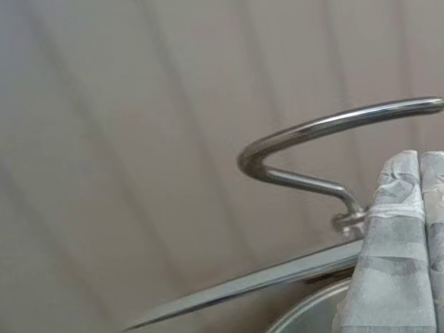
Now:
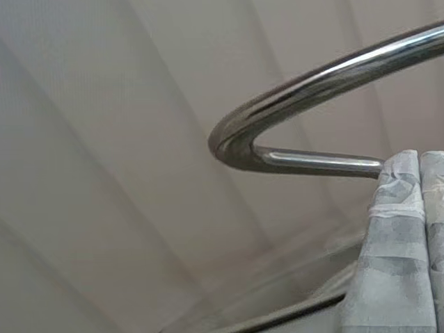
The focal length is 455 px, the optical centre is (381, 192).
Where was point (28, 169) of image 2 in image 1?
[68, 178]
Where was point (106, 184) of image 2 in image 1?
[127, 197]
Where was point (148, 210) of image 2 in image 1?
[156, 222]
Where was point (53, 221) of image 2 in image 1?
[78, 222]
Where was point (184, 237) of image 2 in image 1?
[182, 248]
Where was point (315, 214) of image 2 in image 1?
[295, 241]
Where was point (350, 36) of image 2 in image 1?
[342, 100]
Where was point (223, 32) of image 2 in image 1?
[241, 87]
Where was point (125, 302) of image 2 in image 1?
[122, 298]
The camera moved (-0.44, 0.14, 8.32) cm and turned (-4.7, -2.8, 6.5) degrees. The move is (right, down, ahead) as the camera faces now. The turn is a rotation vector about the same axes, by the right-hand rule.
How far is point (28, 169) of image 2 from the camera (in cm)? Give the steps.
In image 1: (68, 178)
Lens distortion: too large to triangulate
Estimated depth: about 31.7 cm
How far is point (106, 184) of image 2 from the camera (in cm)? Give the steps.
In image 1: (127, 197)
Lens distortion: small
Without the rotation = (127, 197) rotated by (4.7, 2.8, -6.5) degrees = (155, 187)
Parallax in x = 155 - 106 = 49 px
Pixels from centre = 155 - 381 = -226 px
Depth = (focal length * move right - pixels from centre * move ahead) / parallax = (455 * (-0.44) - (-226) * 8.32) / 49 = (-200.2 - (-1880.32)) / 49 = 1680.12 / 49 = 34.3 cm
